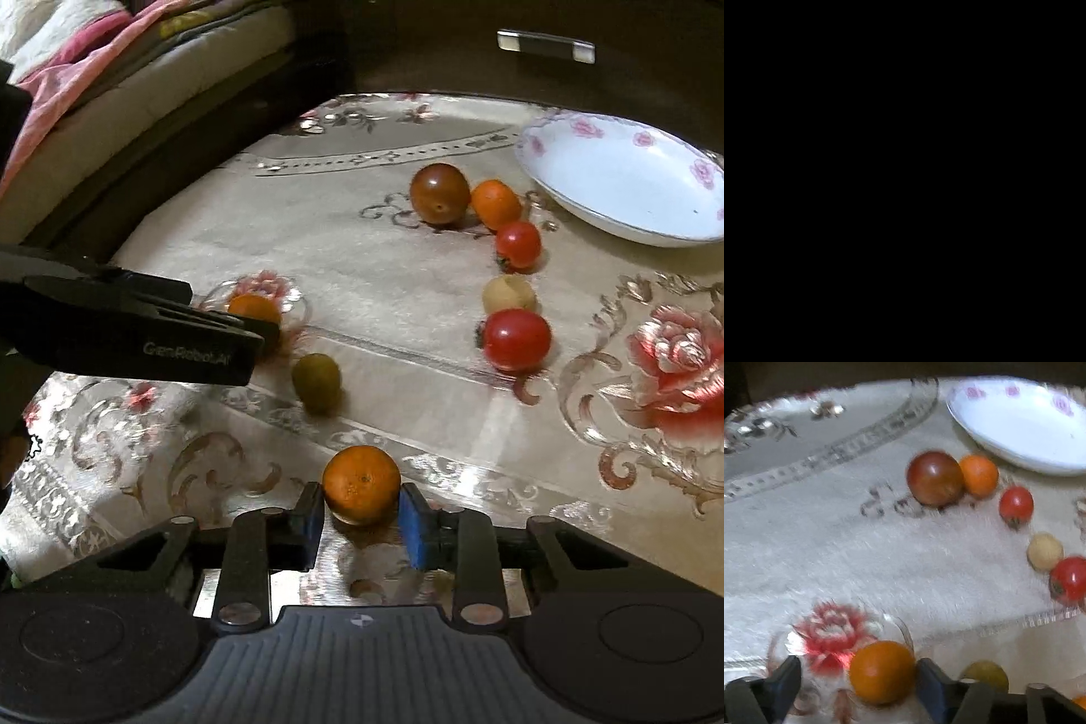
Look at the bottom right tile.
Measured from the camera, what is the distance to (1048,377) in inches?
15.52

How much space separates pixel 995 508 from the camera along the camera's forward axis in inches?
9.89

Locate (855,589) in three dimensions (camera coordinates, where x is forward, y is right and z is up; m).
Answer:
(0.197, -0.031, -0.029)

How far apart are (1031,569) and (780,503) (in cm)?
19.7

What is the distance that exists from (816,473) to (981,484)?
0.459ft

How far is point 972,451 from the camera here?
0.301 metres

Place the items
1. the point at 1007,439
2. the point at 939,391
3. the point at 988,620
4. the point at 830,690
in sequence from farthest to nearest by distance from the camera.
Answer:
the point at 939,391
the point at 1007,439
the point at 988,620
the point at 830,690

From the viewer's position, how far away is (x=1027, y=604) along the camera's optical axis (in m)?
0.196

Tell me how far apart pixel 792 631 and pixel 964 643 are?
10.1 cm

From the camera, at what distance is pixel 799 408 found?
0.348 meters

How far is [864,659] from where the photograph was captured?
14.1 cm

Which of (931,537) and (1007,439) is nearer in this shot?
(931,537)

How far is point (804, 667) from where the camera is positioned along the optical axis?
0.527 feet

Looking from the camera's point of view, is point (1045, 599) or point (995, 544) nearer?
point (1045, 599)

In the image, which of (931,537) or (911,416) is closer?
(931,537)

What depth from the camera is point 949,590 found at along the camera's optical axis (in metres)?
0.200

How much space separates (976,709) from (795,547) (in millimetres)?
174

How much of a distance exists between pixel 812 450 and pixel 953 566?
0.592 feet

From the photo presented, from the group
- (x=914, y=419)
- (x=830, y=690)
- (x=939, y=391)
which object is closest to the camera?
(x=830, y=690)

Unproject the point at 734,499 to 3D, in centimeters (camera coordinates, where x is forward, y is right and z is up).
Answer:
(24.5, -14.3, 4.1)

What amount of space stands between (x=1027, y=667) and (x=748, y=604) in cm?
17.6

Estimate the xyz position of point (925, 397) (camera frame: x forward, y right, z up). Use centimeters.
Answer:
(36.2, 2.9, 17.6)

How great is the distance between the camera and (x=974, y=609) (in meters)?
0.192
